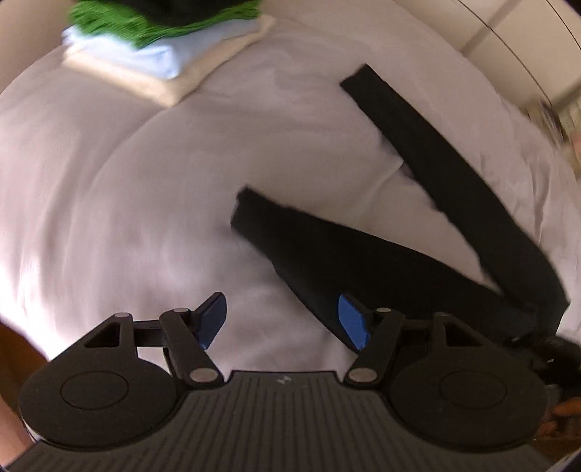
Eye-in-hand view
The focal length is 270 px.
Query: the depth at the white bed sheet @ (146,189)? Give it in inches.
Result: 10.2 in
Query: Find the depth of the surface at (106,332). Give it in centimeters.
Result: 7.6 cm
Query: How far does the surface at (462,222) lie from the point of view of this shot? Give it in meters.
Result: 0.392 m
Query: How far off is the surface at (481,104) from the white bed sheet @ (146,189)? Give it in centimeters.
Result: 99.2 cm
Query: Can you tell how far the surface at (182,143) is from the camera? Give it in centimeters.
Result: 29.3 cm
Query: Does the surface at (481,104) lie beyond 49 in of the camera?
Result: no
